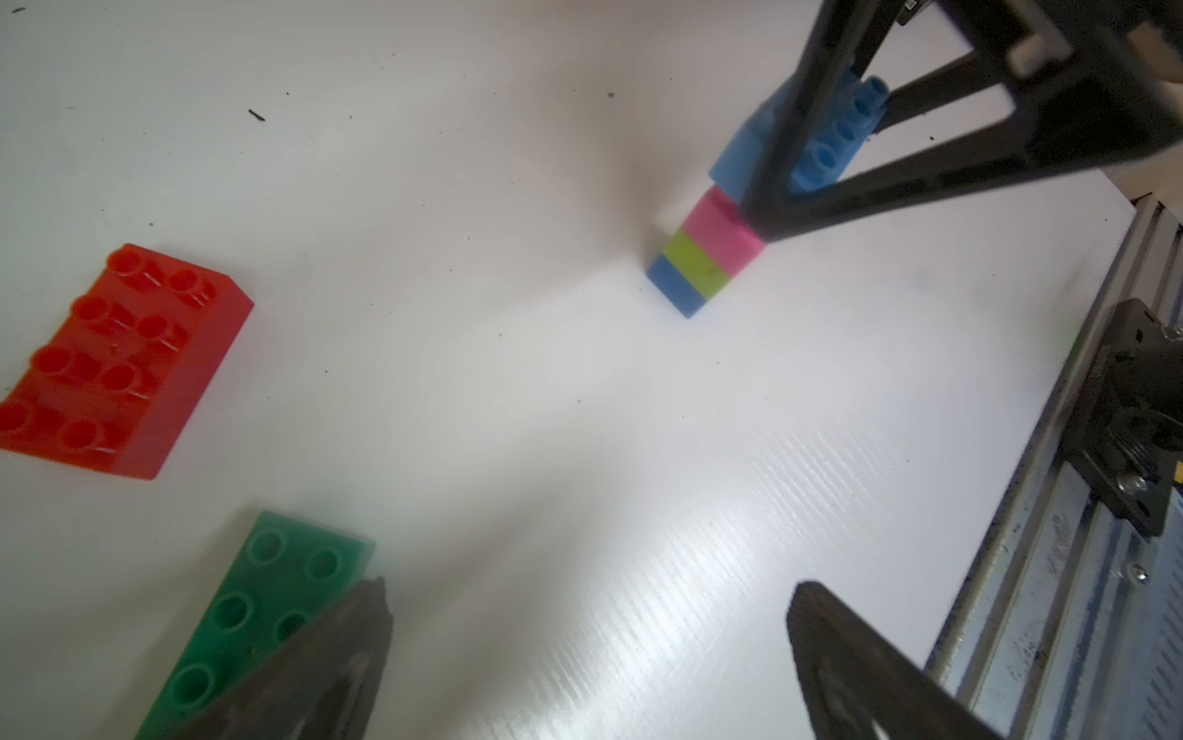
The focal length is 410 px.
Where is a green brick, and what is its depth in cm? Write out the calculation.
Location: (684, 253)
Opposite edges: (671, 239), (720, 291)
Apparent size = √((720 - 671)² + (291 - 239)²) = 71 px
Real size ≈ 3.0 cm
Distance = focal length · real size / apparent size = 410 · 3.0 / 71 = 17.3 cm
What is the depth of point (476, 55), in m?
0.223
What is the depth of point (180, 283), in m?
0.135
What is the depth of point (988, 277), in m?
0.298
